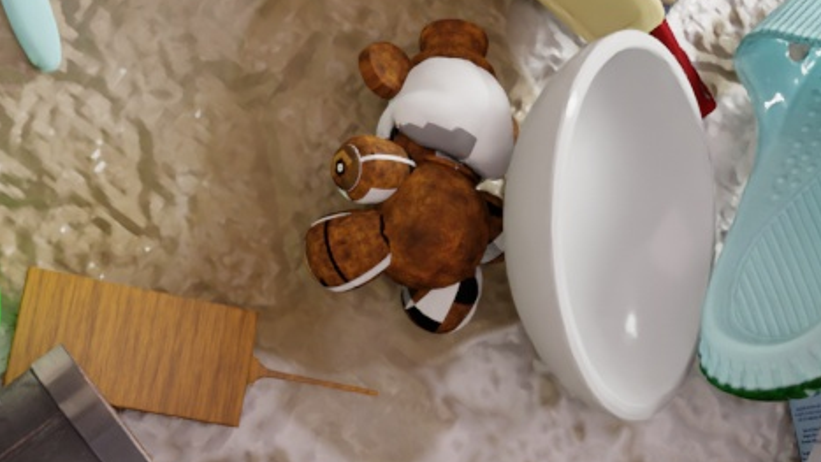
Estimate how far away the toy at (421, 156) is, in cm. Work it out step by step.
Edge pixels: (483, 31), (403, 305)
Actual size ≈ 11.0 cm
Apparent size = √((483 − 403)² + (305 − 31)²) = 285 px
Focal length ≈ 1610 px
Distance from the camera = focal length × actual size ÷ apparent size = 1610 × 11.0 ÷ 285 = 62.1 cm
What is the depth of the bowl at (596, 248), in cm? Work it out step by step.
Edge pixels: (626, 29), (598, 408)
Actual size ≈ 14.8 cm
Apparent size = √((626 − 598)² + (408 − 29)²) = 380 px
Distance from the camera = focal length × actual size ÷ apparent size = 1610 × 14.8 ÷ 380 = 62.7 cm
